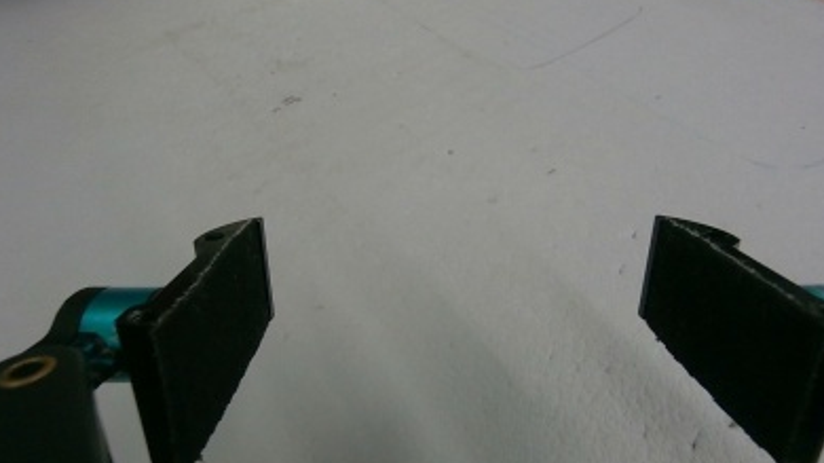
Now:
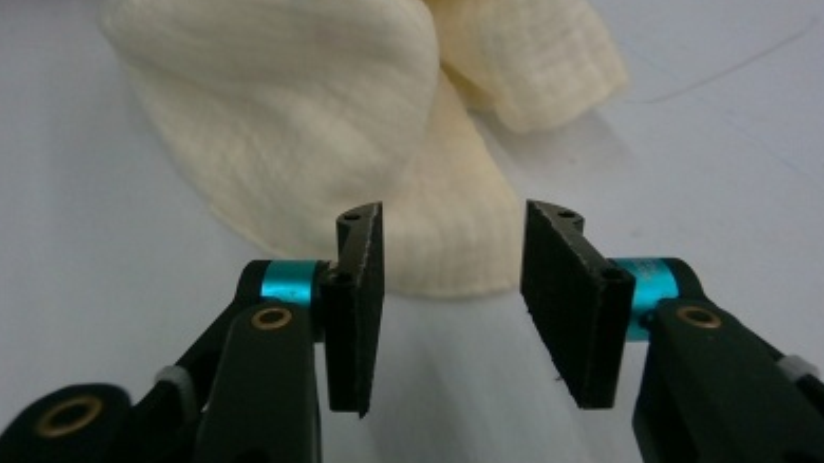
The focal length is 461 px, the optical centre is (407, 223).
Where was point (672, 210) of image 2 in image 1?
[555, 132]
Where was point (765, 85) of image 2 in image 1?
[610, 51]
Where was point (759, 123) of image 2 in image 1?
[608, 75]
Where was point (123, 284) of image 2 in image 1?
[144, 222]
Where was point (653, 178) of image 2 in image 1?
[540, 114]
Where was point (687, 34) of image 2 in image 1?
[553, 23]
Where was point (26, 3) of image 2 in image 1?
out of view
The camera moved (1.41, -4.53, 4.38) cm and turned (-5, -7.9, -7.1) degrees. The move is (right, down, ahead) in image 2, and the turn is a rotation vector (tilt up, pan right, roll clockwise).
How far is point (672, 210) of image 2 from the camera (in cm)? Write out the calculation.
Match in image 1: (555, 132)
Lens distortion: small
Without the rotation = (555, 132) rotated by (5, 7.9, 7.1) degrees = (647, 108)
Disparity in y = 108 - 210 = -102 px
Pixels from centre = 108 - 223 = -115 px
Depth = (focal length × move down - pixels from centre × move ahead) / disparity = (461 × (-4.53) - (-115) × 4.38) / (-102) = (-2088.33 - (-503.7)) / (-102) = -1584.63 / (-102) = 15.5 cm
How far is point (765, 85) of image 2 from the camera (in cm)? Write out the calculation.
Match in image 1: (610, 51)
Lens distortion: small
Without the rotation = (610, 51) rotated by (5, 7.9, 7.1) degrees = (726, 22)
Disparity in y = 22 - 85 = -63 px
Pixels from centre = 22 - 223 = -201 px
Depth = (focal length × move down - pixels from centre × move ahead) / disparity = (461 × (-4.53) - (-201) × 4.38) / (-63) = (-2088.33 - (-880.38)) / (-63) = -1207.95 / (-63) = 19.2 cm
